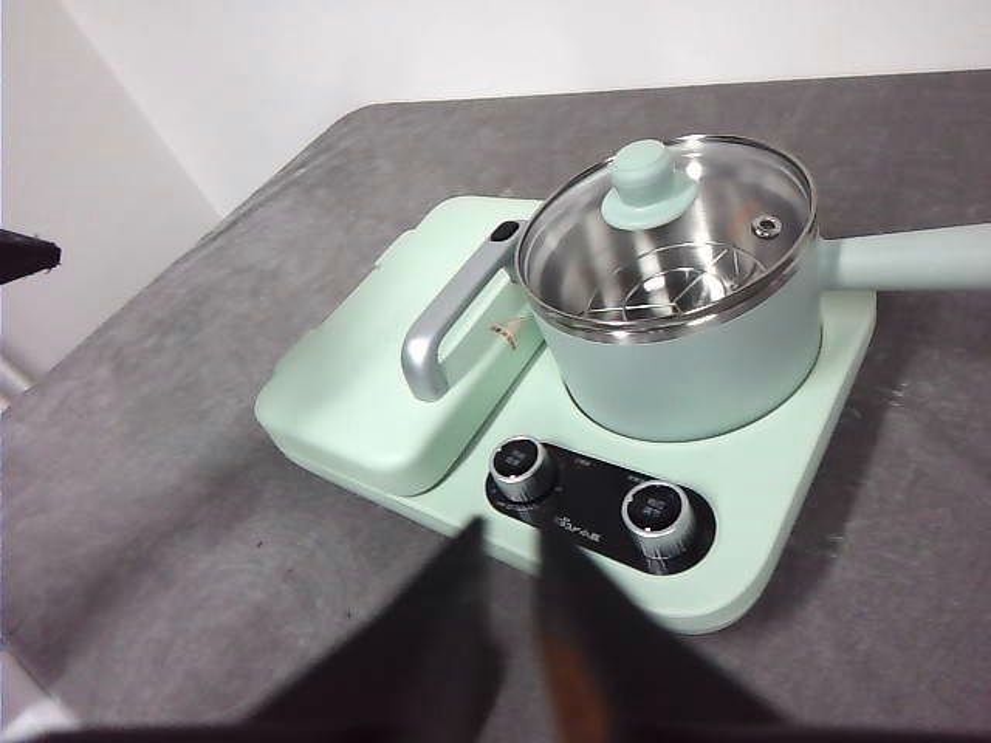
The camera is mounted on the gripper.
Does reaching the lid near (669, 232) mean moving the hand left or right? right
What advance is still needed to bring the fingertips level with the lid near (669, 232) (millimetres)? Roughly 251 millimetres.
